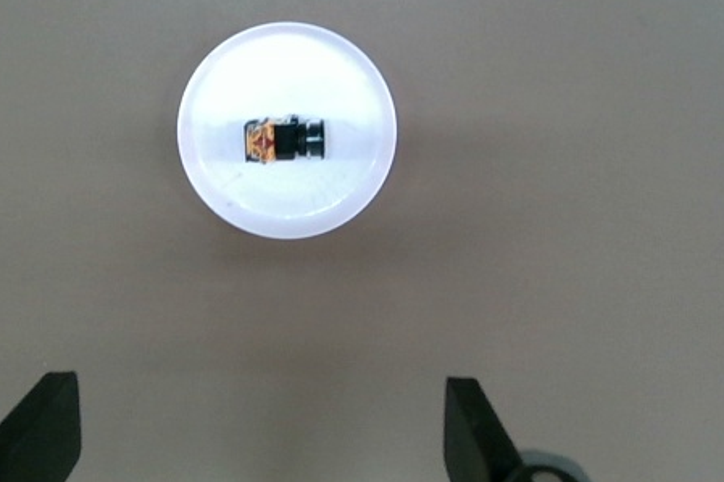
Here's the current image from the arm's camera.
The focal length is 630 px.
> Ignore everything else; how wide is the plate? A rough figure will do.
Side to side, the width of the plate is about 19 centimeters.
